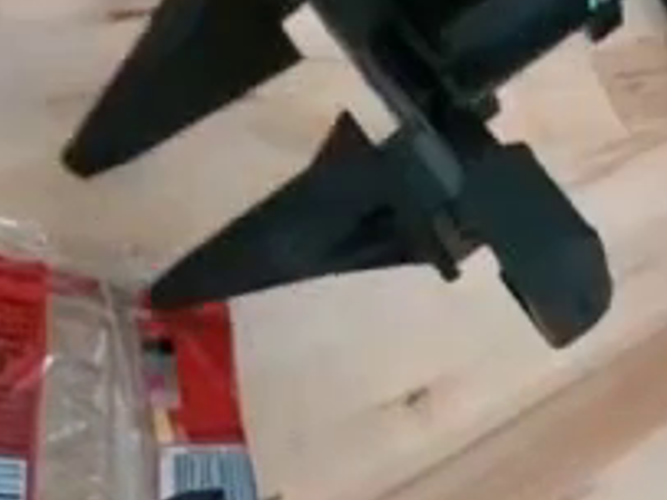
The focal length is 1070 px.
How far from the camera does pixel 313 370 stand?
1.126ft

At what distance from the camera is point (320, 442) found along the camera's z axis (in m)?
0.333

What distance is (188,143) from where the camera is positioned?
0.351m

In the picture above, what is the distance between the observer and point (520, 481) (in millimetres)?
381

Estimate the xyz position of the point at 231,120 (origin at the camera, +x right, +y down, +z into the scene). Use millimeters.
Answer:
(-33, -43, 367)

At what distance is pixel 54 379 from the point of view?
26.3 centimetres

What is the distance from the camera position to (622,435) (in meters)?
0.430

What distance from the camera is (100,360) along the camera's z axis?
0.899 ft

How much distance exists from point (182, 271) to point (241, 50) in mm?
68

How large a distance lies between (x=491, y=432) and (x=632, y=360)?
10.6 centimetres

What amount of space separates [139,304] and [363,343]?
9.7 centimetres

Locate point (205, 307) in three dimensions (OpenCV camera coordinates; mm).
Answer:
(-35, 17, 304)

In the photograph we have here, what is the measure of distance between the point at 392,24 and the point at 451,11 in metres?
0.014

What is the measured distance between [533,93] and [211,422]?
0.870ft

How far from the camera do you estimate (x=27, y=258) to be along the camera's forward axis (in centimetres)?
29.8

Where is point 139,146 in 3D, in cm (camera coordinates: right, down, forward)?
(-5.2, -2.8, 30.2)

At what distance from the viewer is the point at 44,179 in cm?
31.2
